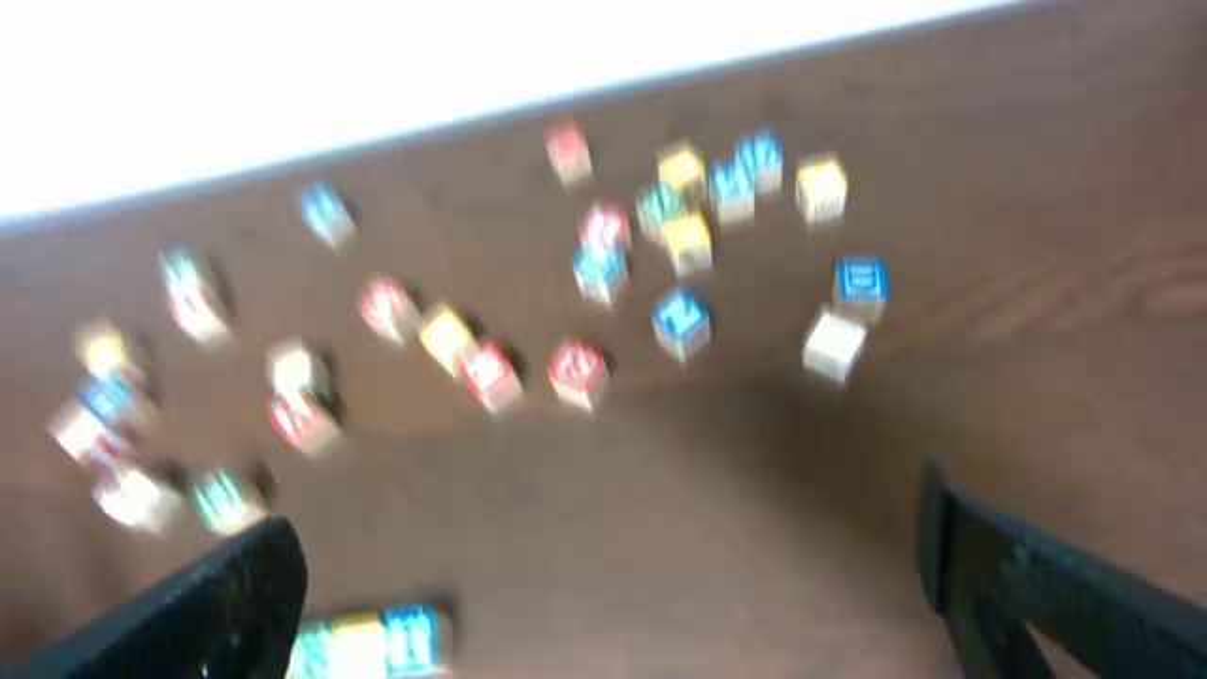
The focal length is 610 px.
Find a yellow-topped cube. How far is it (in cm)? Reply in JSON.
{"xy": [819, 172], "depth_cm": 48.2}
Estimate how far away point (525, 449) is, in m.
0.435
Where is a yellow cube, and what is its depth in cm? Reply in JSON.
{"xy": [446, 338], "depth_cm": 46.0}
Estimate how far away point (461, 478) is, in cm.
43.3
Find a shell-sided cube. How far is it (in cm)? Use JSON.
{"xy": [681, 314], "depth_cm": 43.4}
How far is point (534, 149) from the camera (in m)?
0.600
